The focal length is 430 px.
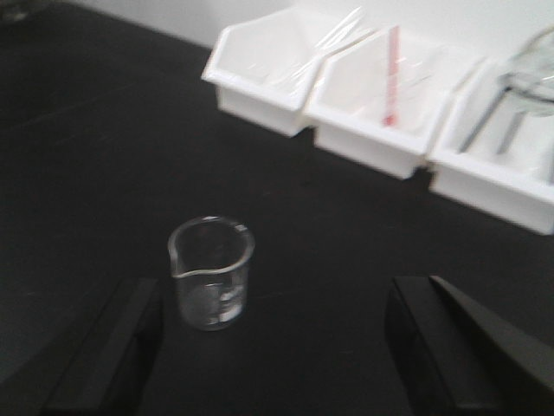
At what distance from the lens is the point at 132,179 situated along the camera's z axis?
48.9 centimetres

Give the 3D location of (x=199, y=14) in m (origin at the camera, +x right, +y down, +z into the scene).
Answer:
(-0.150, -0.353, 0.841)

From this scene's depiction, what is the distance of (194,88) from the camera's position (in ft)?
2.270

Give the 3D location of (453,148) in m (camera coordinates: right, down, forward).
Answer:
(0.217, -0.057, 0.530)

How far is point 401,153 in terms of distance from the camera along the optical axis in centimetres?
51.8

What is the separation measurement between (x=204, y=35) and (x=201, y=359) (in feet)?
2.290

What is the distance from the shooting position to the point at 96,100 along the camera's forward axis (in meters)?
0.629

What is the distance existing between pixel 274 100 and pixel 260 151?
2.66 inches

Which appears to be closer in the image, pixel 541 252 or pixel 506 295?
pixel 506 295

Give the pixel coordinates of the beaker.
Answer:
(211, 273)

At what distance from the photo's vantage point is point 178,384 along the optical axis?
1.010ft

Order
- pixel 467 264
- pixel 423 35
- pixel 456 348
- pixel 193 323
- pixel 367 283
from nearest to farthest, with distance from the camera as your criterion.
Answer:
pixel 456 348 → pixel 193 323 → pixel 367 283 → pixel 467 264 → pixel 423 35

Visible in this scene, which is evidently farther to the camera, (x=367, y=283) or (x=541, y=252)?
(x=541, y=252)

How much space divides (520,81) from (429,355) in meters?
0.480

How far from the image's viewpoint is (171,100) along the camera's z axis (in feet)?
2.145

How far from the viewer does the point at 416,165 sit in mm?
562

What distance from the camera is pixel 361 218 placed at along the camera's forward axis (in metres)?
0.477

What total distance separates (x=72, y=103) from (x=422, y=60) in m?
0.517
